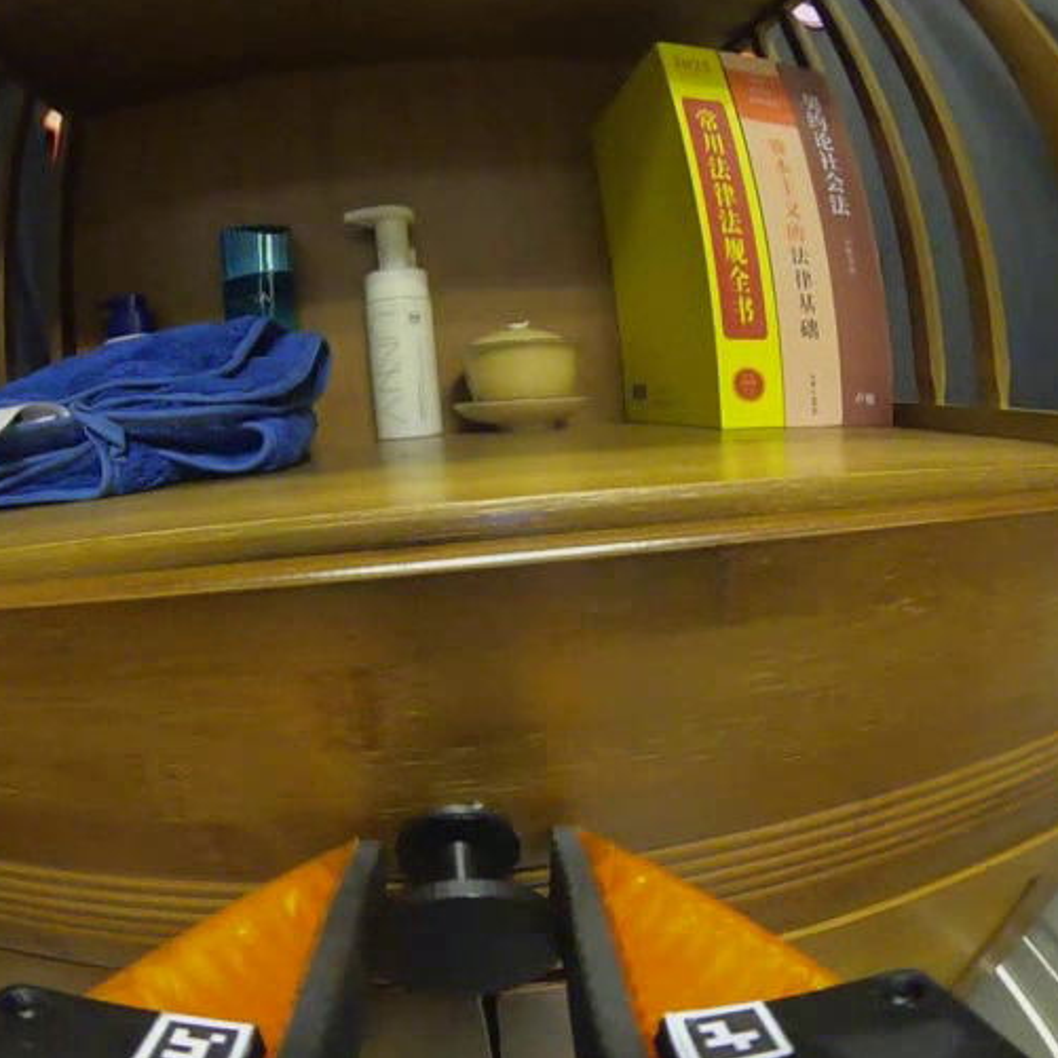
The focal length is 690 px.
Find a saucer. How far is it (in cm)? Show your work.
Pixel: (535, 410)
Edges: (464, 417), (577, 409)
Size in pixels = sqrt((577 - 464)^2 + (417 - 409)^2) = 113 px
True size ≈ 8.1 cm
Depth = focal length * true size / size in pixels = 690 * 8.1 / 113 = 49.5 cm
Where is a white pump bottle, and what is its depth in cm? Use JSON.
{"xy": [404, 315], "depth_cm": 47.4}
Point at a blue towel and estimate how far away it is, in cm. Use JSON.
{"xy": [178, 404], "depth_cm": 28.1}
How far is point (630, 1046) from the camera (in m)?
0.065
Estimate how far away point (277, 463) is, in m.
0.302
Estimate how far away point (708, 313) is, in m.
0.357
